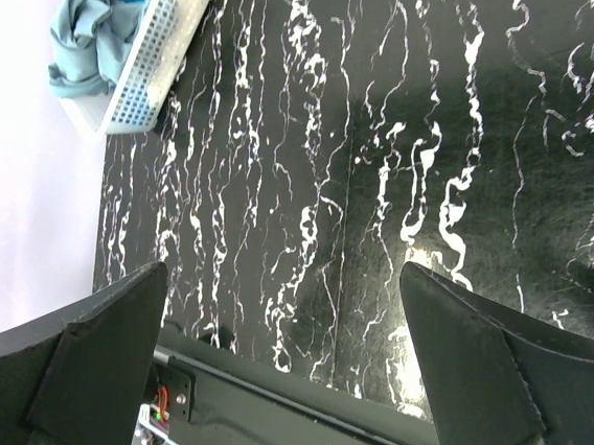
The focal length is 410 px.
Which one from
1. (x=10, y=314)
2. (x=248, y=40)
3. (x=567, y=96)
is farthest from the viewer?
(x=10, y=314)

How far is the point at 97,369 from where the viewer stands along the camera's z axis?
9.5 cm

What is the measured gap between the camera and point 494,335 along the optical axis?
0.085 meters

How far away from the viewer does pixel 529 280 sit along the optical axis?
34.7 centimetres

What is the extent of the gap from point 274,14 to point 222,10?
0.120 m

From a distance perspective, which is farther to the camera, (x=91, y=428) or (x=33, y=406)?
(x=91, y=428)

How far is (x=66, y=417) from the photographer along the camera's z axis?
3.22 inches

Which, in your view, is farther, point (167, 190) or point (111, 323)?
point (167, 190)

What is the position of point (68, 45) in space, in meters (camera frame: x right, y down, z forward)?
(-0.348, -0.270, 0.607)

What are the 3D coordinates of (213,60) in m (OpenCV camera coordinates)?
(-0.130, -0.254, 0.632)

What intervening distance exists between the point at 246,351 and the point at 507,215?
1.177ft

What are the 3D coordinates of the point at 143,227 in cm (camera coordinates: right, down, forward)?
(-27.2, 0.8, 72.0)

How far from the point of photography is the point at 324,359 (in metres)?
0.467

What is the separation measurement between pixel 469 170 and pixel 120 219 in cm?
63.2

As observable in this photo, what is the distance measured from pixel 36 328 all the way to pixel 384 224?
377mm

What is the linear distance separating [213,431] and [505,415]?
1.866ft

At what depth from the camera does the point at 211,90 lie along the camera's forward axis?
630 mm

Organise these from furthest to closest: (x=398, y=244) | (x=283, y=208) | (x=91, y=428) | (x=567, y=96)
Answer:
(x=283, y=208)
(x=398, y=244)
(x=567, y=96)
(x=91, y=428)

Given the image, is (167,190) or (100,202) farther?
(100,202)

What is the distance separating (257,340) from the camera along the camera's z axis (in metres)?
0.533

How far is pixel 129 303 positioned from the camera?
4.45 inches

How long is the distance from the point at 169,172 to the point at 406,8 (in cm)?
43.8

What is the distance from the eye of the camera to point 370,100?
0.453m
